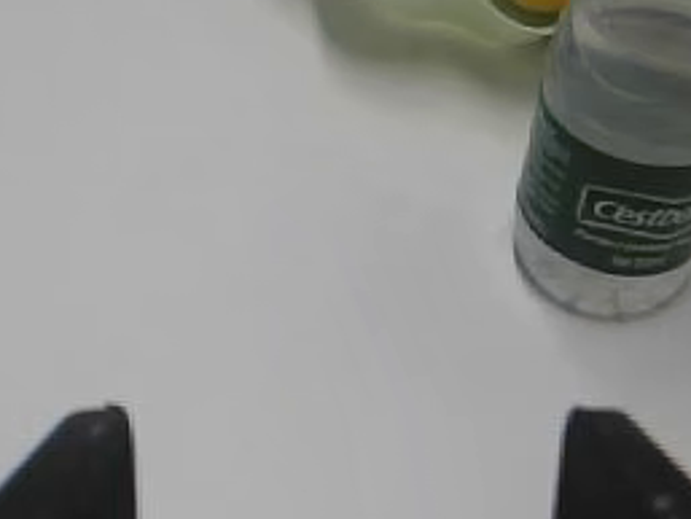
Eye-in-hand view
How far is pixel (162, 6) from where the picture was taken?
The camera is separated from pixel (162, 6) by 20.2 in.
How far is pixel (340, 388) from where the picture was taken?
The camera is separated from pixel (340, 388) by 16.2 in.
How far is pixel (200, 396) from where the picture was taken?
The camera is separated from pixel (200, 396) by 16.0 in.
How far is pixel (568, 488) from where the picture was taken?
The camera is separated from pixel (568, 488) by 4.4 in.
How far is pixel (377, 445) from where the picture was taken?
The camera is separated from pixel (377, 445) by 15.8 in.
How far is pixel (90, 340) from where the picture was taken?
The camera is separated from pixel (90, 340) by 16.4 in.
Please report the distance between the lens and pixel (57, 100).
The distance from the camera to pixel (57, 100) is 18.8 in.
